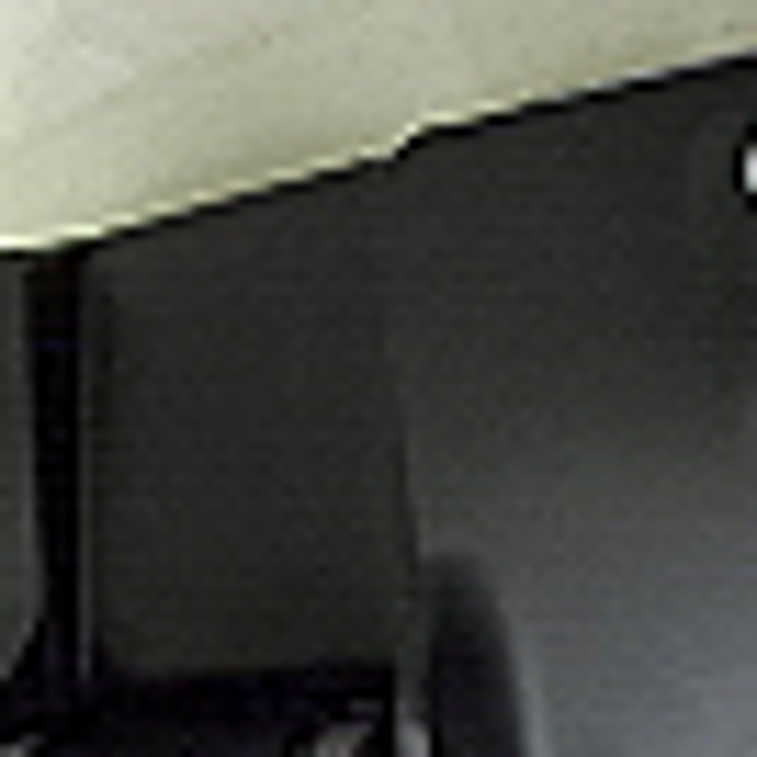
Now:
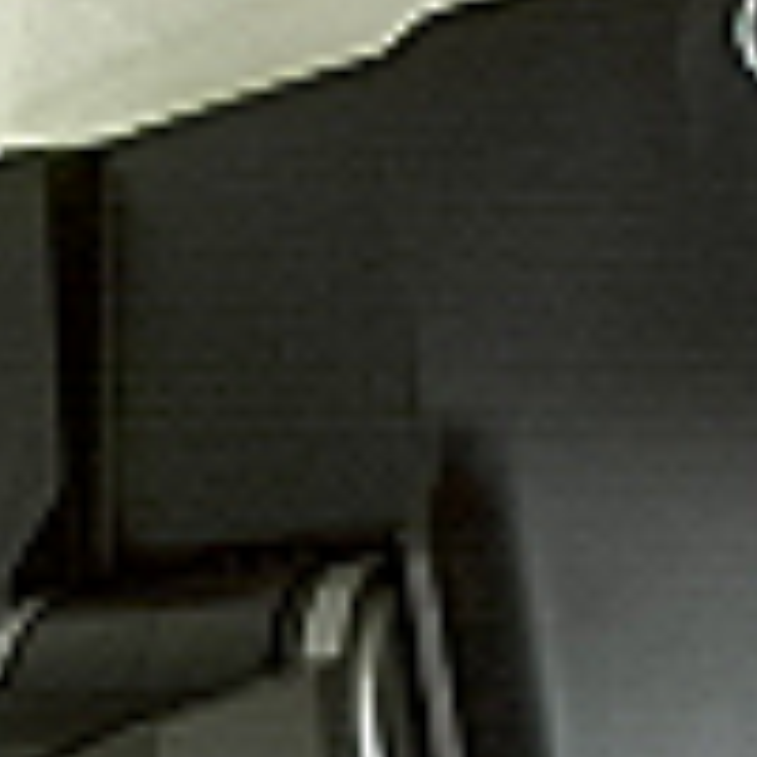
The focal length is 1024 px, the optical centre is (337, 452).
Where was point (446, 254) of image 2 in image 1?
[442, 395]
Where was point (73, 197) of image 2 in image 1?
[52, 303]
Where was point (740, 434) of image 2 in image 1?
[753, 601]
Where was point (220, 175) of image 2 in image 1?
[206, 284]
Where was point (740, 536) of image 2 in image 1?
[754, 710]
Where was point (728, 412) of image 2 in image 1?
[741, 576]
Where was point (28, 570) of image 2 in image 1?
[5, 708]
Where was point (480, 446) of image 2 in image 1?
[478, 602]
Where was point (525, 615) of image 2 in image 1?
out of view
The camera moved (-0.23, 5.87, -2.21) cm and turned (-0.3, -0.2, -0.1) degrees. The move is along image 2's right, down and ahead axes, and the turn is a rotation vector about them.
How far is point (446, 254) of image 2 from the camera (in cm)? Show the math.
In image 1: (442, 395)
Lens distortion: small
With the camera's turn undone = (442, 395) rotated by (0.3, 0.2, 0.1) degrees = (446, 390)
Disparity in y = 390 − 254 = 136 px
Pixels from centre = 390 − 452 = -62 px
Depth = (focal length × move down − pixels from centre × move ahead) ÷ disparity = (1024 × 5.87 − (-62) × (-2.21)) ÷ 136 = (6010.88 − 137.02) ÷ 136 = 5873.86 ÷ 136 = 43.2 cm
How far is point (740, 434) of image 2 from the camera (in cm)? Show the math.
In image 1: (753, 601)
Lens distortion: small
With the camera's turn undone = (753, 601) rotated by (0.3, 0.2, 0.1) degrees = (757, 596)
Disparity in y = 596 − 434 = 162 px
Pixels from centre = 596 − 452 = 144 px
Depth = (focal length × move down − pixels from centre × move ahead) ÷ disparity = (1024 × 5.87 − 144 × (-2.21)) ÷ 162 = (6010.88 − (-318.24)) ÷ 162 = 6329.12 ÷ 162 = 39.1 cm
